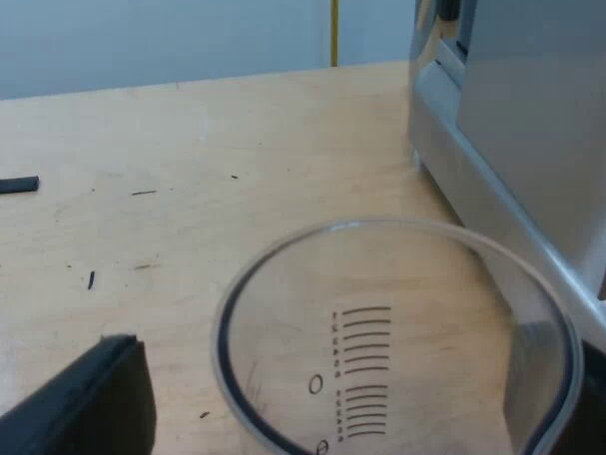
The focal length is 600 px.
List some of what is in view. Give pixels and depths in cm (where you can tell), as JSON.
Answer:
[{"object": "clear measuring glass", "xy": [383, 338]}, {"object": "wooden table", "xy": [184, 158], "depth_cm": 35.3}]

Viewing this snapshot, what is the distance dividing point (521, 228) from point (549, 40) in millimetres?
63

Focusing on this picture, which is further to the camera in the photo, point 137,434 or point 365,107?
point 365,107

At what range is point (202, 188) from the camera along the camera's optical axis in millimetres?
328

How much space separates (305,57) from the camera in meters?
0.847

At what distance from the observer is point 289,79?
17.09 inches

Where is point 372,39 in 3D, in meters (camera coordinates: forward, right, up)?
(0.847, 0.097, 0.260)

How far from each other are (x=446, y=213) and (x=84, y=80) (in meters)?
0.658

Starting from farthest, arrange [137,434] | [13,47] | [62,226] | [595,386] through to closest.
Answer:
[13,47]
[62,226]
[137,434]
[595,386]

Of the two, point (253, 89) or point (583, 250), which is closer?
point (583, 250)

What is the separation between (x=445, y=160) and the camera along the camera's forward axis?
27.6 cm

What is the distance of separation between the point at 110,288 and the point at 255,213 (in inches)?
3.16

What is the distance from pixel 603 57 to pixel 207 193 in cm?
20.8

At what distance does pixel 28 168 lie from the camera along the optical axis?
0.351 m

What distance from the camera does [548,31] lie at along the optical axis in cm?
19.0

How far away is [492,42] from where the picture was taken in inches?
8.95

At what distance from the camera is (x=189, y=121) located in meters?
0.390

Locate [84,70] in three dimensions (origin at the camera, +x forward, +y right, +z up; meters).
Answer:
(0.810, -0.287, 0.206)
